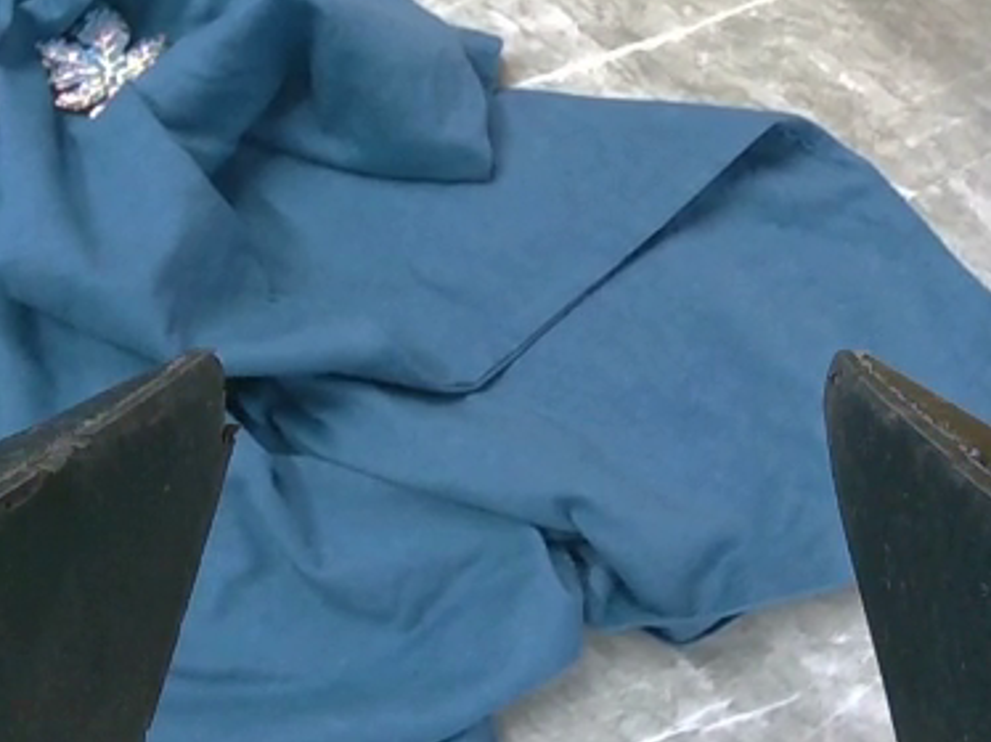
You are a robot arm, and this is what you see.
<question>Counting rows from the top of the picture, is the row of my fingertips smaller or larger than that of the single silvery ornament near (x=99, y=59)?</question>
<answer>larger</answer>
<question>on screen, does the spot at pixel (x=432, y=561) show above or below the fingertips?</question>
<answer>below</answer>
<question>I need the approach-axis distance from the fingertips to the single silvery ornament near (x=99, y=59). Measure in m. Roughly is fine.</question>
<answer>about 0.19 m</answer>
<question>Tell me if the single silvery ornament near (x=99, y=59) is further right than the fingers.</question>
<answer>no</answer>
